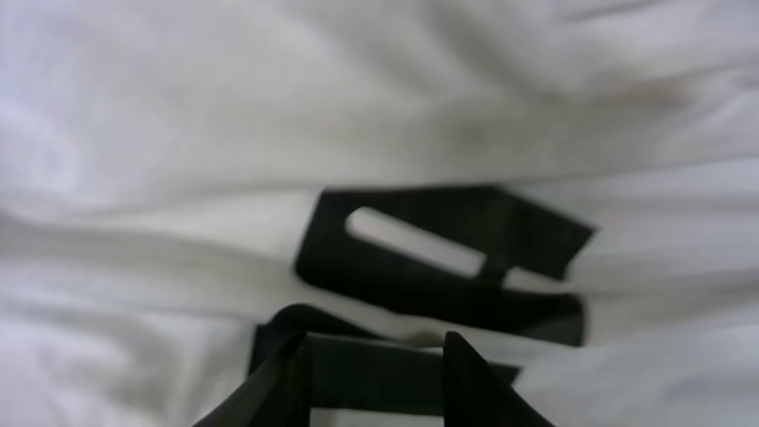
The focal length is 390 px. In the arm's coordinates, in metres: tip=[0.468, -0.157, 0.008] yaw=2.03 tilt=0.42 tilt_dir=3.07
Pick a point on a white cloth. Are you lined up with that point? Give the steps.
White cloth: pixel (193, 108)
Going straight down, the gripper lands at: (362, 324)
Gap right in the image ~ -0.044 m
Gap up in the image ~ 0.058 m
Image right, in the arm's axes = (cos(yaw), sin(yaw)) = (cos(2.03), sin(2.03)) = (-0.443, 0.896)
Image up, in the arm's axes = (-sin(yaw), cos(yaw)) = (-0.896, -0.443)
Move = gap right * image right + gap up * image up = -0.044 * (-0.443, 0.896) + 0.058 * (-0.896, -0.443) = (-0.032, -0.065) m
Target = tip + move = (0.468, -0.157) + (-0.032, -0.065) = (0.436, -0.222) m
Length of the move = sqrt((-0.032)**2 + (-0.065)**2) = 0.072 m
Lined up (within 0.02 m)? 0.072 >= 0.02, so no
